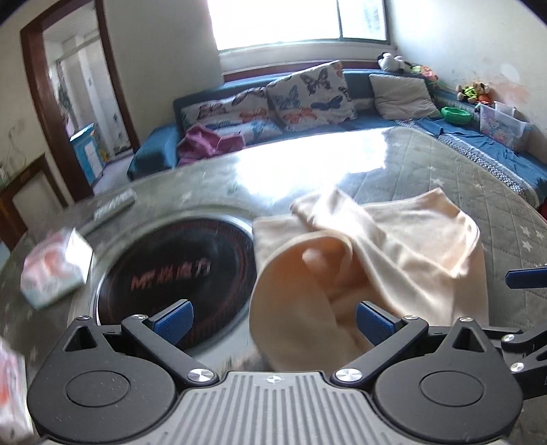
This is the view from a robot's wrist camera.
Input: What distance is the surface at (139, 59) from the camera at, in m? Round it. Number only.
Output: 1.3
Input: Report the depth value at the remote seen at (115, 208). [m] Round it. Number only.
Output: 0.4
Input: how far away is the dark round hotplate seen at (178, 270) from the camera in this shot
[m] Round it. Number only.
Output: 0.3
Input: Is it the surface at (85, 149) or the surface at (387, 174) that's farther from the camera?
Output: surface at (85, 149)
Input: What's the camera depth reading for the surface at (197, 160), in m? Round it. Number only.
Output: 1.3
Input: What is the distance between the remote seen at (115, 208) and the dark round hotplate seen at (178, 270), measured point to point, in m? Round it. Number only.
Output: 0.3
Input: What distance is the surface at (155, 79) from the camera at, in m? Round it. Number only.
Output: 1.5
